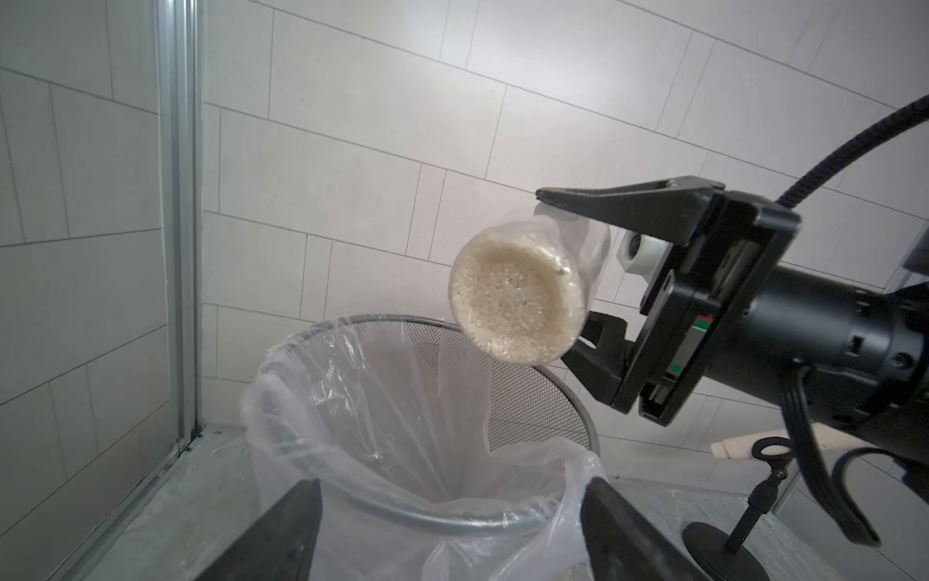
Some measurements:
Let me know whether the rice exceeds 30 millimeters in width. True or false?
=> True
Need to know the nearer one: the black stand at (727,561) or the rice. Reply in plain English.
=> The rice is in front.
